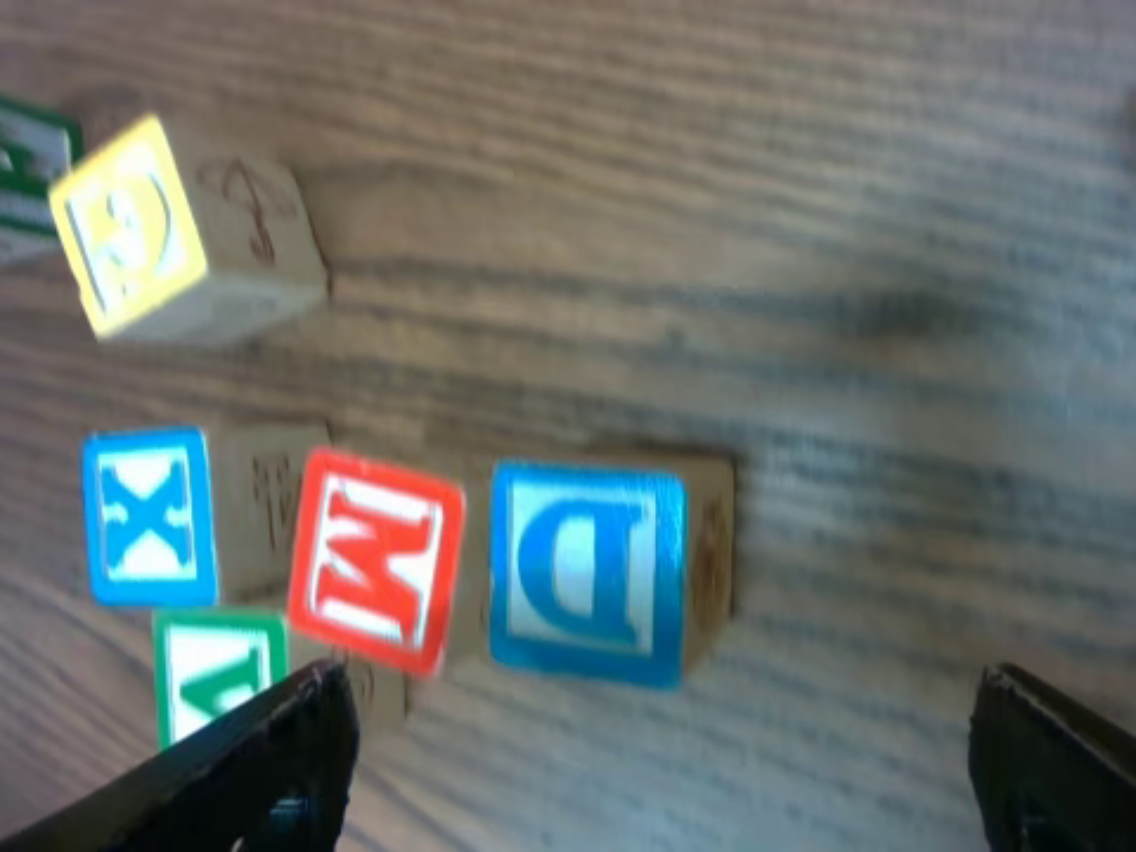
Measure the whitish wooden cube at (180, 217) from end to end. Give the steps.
Actual size ~ 4.3 cm
Endpoints: (147, 119), (224, 343)
Apparent size = sqrt((224 - 147)**2 + (343 - 119)**2) = 237 px
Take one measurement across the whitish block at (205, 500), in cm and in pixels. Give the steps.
Actual size ~ 3.0 cm
Endpoints: (205, 429), (205, 604)
Apparent size = 604 - 429 = 175 px
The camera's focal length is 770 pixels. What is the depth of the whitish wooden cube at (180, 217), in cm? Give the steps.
Distance from the camera = focal length * actual size / apparent size = 770 * 4.3 / 237 = 14.0 cm
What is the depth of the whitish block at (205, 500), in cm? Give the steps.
Distance from the camera = focal length * actual size / apparent size = 770 * 3.0 / 175 = 13.2 cm
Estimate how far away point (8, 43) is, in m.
0.185
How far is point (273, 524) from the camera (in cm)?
14.1
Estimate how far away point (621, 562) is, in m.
0.107
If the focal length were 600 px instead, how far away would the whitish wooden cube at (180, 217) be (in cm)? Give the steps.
Distance from the camera = focal length * actual size / apparent size = 600 * 4.3 / 237 = 10.9 cm
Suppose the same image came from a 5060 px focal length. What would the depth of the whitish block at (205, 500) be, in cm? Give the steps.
Distance from the camera = focal length * actual size / apparent size = 5060 * 3.0 / 175 = 86.7 cm
